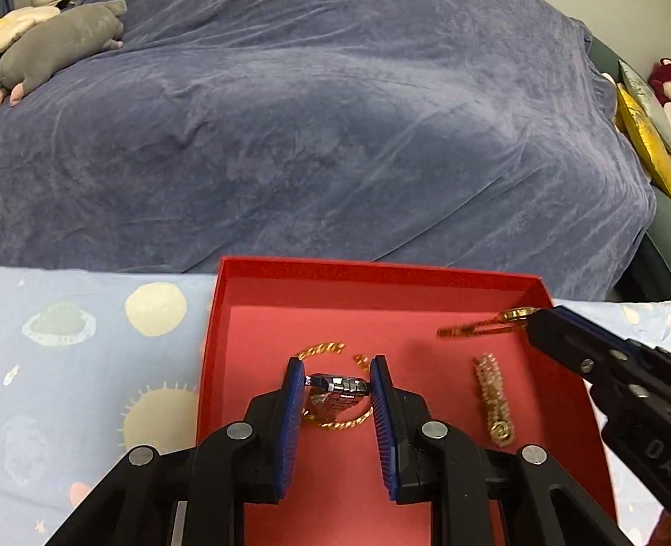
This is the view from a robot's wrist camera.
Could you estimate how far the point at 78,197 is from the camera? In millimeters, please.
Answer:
Roughly 554 mm from the viewpoint.
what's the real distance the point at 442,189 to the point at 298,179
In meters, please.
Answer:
They're about 0.291 m apart.
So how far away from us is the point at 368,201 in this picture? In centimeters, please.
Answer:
The camera is 64.2 cm from the point at 368,201.
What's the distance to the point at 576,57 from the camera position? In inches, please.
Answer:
Estimated at 33.8 in.
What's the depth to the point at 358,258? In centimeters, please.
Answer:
I'd estimate 70.2 cm.
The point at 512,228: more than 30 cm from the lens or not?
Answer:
Yes
